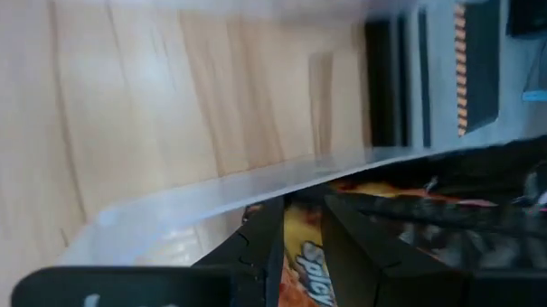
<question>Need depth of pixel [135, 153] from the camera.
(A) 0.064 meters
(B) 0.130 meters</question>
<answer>B</answer>
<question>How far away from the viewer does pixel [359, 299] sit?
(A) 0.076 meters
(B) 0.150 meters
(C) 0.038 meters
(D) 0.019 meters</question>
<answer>A</answer>
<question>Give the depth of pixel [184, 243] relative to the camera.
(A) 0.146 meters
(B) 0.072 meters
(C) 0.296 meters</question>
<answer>A</answer>
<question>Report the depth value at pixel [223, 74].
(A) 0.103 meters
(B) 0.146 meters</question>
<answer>B</answer>
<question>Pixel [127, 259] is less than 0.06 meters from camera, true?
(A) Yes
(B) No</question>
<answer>B</answer>
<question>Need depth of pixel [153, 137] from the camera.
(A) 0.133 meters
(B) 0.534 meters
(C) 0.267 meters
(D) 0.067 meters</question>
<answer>A</answer>
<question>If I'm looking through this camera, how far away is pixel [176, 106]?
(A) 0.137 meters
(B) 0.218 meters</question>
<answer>A</answer>
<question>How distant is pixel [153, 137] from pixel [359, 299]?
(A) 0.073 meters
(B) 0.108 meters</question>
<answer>B</answer>
